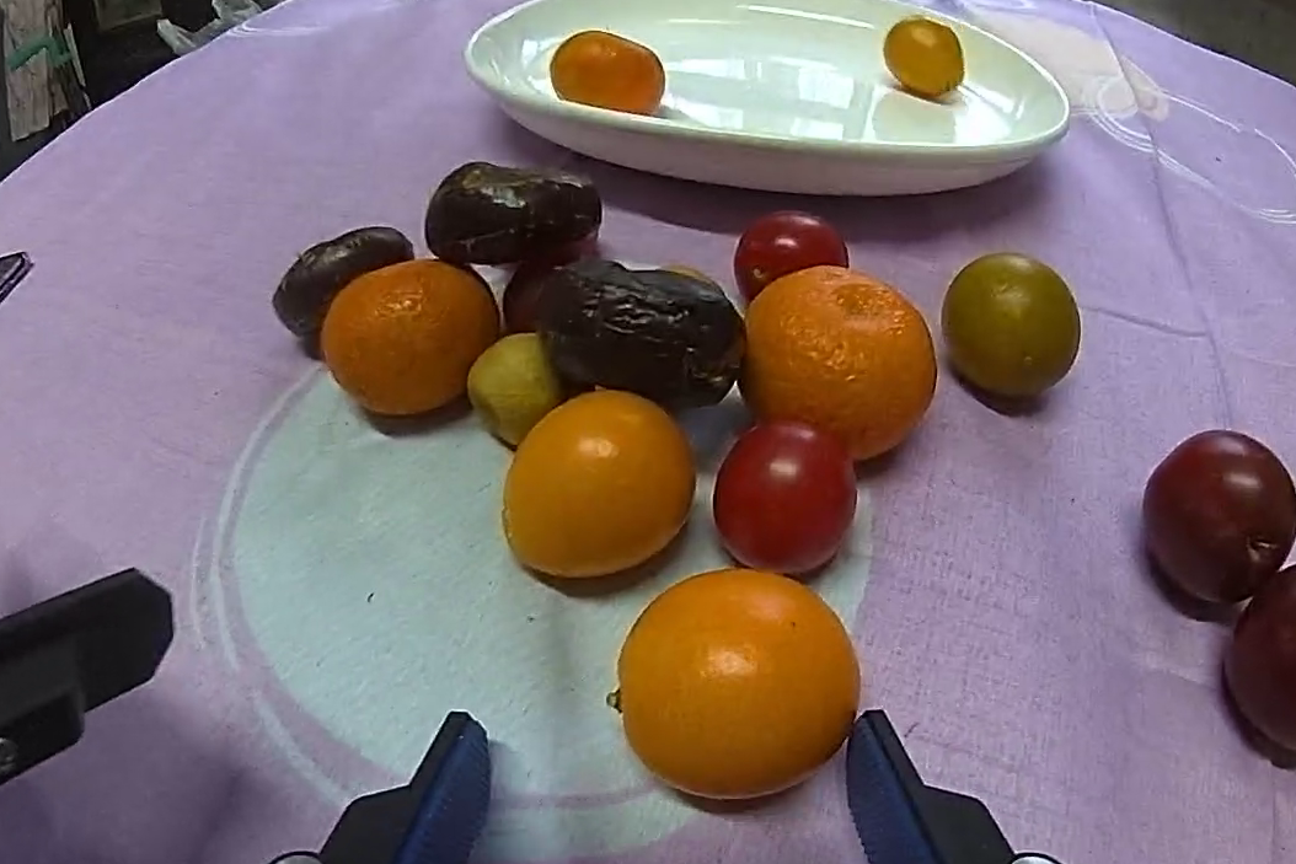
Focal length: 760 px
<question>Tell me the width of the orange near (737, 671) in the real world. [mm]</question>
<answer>38 mm</answer>
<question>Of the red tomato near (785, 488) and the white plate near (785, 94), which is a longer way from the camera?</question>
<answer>the white plate</answer>
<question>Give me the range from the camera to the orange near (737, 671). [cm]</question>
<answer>11.0 cm</answer>
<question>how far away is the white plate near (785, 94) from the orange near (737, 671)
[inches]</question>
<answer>11.2 in</answer>
